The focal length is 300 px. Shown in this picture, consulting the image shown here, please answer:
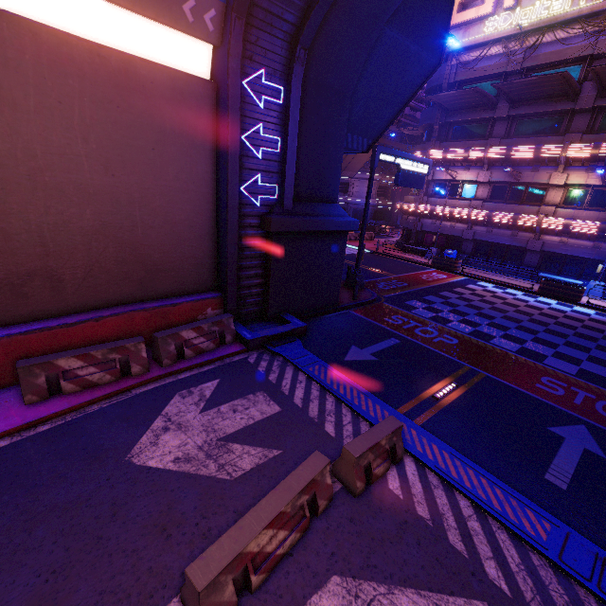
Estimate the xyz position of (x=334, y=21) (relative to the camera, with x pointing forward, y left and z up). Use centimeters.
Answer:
(912, -95, 848)

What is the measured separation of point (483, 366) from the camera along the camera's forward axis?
10320 mm

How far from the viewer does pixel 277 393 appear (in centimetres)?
798

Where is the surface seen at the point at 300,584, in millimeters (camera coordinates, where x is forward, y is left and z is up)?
(4145, 32, -3853)

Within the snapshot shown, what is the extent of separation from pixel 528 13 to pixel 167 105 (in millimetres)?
26932

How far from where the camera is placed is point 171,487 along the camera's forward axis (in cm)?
529

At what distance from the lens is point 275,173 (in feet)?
33.6

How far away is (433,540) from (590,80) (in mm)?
29099

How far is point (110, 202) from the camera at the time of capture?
7.95 metres

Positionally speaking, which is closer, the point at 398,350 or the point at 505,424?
the point at 505,424

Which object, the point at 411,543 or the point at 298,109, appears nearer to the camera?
the point at 411,543

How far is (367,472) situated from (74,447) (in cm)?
565

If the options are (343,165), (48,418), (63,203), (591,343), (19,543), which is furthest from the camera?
(343,165)

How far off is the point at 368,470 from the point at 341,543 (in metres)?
1.30

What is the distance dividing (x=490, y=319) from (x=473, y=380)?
6.77 meters

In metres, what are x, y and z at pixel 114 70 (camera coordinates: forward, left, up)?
(7.16, 4.47, 5.50)

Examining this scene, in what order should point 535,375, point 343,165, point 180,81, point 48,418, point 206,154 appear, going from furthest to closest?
point 343,165, point 535,375, point 206,154, point 180,81, point 48,418

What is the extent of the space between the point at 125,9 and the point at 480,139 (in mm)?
27222

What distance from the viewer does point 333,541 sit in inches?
185

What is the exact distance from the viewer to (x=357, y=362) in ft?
32.3

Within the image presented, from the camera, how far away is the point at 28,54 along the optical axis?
20.2 ft

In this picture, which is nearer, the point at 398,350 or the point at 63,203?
the point at 63,203

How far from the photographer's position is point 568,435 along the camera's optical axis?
748 centimetres
